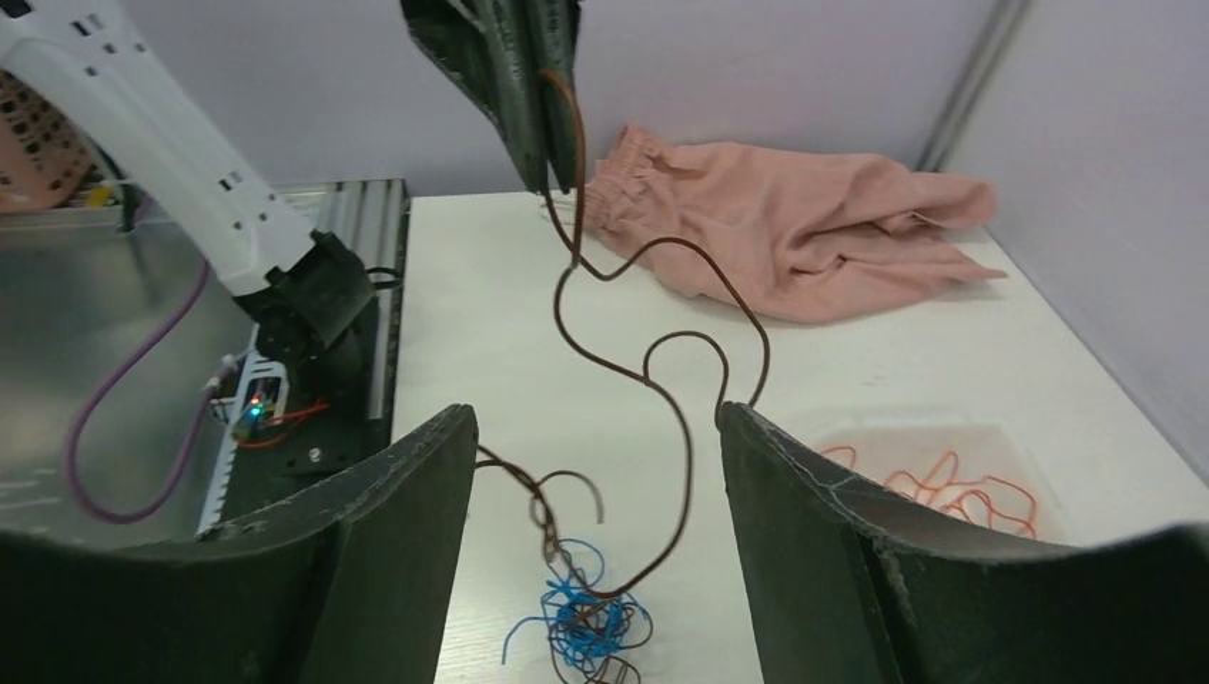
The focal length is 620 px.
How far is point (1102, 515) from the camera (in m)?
0.51
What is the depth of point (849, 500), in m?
0.09
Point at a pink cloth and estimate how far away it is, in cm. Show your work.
Location: (816, 227)
Edge pixels: (584, 208), (962, 253)
Size in pixels = √((962 - 584)² + (253 - 208)²) = 381 px
Real size ≈ 43.2 cm
Distance = focal length · real size / size in pixels = 620 · 43.2 / 381 = 70.3 cm
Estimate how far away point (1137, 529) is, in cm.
51.0
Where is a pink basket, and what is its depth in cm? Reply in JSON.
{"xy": [43, 156], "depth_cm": 68.0}
